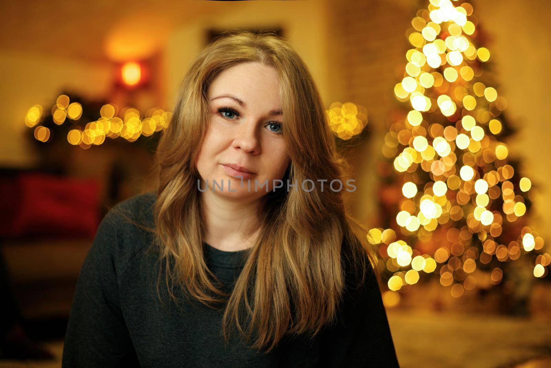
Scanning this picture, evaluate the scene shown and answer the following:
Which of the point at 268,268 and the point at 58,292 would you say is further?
the point at 58,292

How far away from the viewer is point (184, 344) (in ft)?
3.29

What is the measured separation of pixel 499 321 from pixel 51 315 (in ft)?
8.51

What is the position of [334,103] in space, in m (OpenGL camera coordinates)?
(0.54, 0.74, -4.07)

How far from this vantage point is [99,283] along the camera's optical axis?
1.05 m

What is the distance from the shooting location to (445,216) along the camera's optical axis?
8.81 ft

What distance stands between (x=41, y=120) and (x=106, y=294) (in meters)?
2.60

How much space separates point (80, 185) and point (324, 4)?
2985 millimetres

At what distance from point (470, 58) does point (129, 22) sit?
10.2 feet

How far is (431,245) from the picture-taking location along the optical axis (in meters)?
2.72

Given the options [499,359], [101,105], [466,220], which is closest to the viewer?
[499,359]

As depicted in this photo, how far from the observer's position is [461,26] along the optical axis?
266cm

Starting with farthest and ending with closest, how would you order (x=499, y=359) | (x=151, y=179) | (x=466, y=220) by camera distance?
(x=466, y=220), (x=499, y=359), (x=151, y=179)

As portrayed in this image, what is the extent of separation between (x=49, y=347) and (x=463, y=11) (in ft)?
9.62

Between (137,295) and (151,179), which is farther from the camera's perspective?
(151,179)

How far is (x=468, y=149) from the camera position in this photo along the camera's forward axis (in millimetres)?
2643

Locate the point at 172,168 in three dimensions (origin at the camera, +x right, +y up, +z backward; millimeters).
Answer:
(-259, 38, -1103)

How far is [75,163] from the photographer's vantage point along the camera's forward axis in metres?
3.05

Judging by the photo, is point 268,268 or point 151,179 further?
point 151,179

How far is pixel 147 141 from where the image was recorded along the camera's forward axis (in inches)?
127

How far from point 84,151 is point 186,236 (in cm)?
231

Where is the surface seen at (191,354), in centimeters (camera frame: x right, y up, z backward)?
(-19, -39, -100)

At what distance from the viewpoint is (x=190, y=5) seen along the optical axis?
4508 mm
